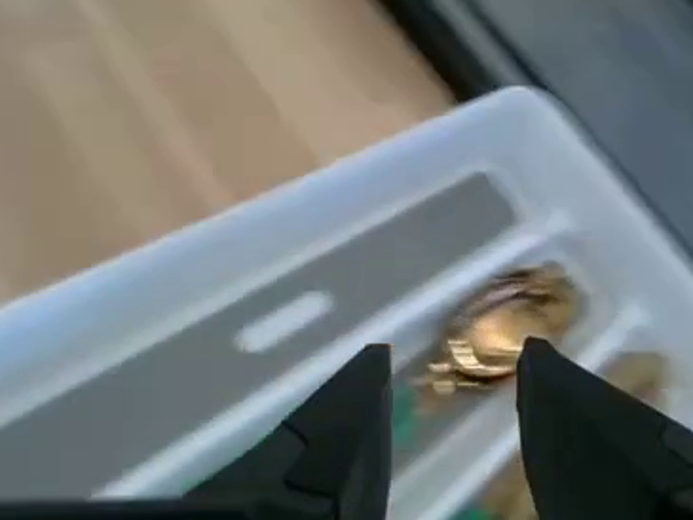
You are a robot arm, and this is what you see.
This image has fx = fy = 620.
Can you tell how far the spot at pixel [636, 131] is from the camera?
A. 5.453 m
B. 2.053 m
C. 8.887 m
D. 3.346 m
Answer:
B.
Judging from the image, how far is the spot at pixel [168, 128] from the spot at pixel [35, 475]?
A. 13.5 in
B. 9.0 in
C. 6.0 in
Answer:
C.
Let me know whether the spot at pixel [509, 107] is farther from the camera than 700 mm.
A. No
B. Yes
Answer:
A.
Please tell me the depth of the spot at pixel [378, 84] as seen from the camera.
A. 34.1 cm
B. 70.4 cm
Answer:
A.
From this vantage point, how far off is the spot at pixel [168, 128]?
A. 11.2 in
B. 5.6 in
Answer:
A.
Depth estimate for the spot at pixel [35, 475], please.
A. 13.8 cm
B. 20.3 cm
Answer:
B.
